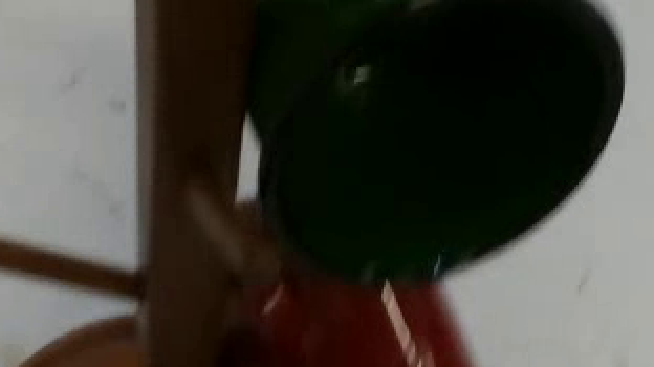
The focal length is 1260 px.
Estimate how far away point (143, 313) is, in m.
0.375
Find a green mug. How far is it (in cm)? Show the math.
Position in the image: (434, 93)
Opposite edges: (254, 43), (622, 75)
Apparent size = sqrt((622 - 254)^2 + (75 - 43)^2) = 369 px
True size ≈ 8.6 cm
Distance from the camera = focal length * true size / apparent size = 1260 * 8.6 / 369 = 29.4 cm
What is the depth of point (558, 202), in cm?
31.7
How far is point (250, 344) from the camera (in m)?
0.384
